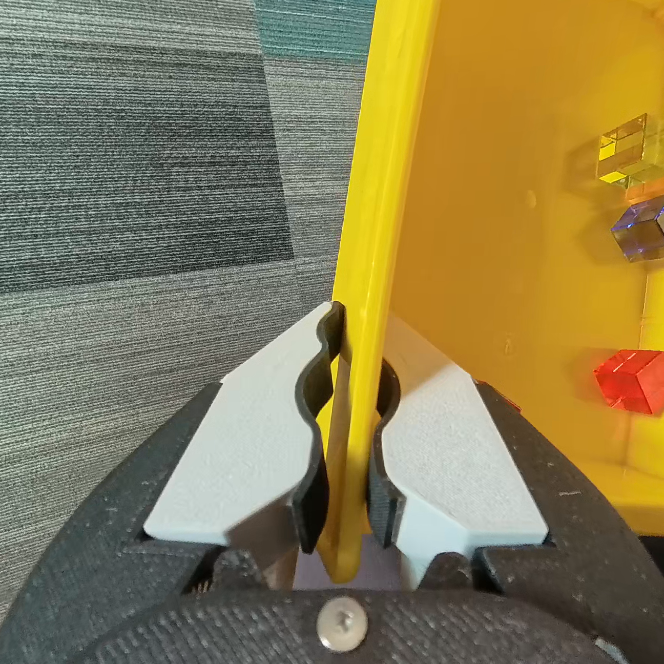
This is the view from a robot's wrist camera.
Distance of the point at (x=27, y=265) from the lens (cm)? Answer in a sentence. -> It's about 82.8 centimetres away.
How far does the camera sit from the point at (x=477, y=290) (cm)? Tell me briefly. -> 20.2 centimetres, roughly.
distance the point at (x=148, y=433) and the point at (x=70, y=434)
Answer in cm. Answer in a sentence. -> That's roughly 14.4 centimetres.
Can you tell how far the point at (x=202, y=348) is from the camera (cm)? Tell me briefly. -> Roughly 94.9 centimetres from the viewpoint.
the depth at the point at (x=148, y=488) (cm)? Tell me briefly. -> 7.2 centimetres or so.
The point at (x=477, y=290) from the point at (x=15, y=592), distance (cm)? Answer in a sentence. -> My estimate is 110.1 centimetres.
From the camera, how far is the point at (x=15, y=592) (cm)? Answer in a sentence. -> Its depth is about 84.7 centimetres.
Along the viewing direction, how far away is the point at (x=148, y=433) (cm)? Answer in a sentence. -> It's about 91.9 centimetres away.
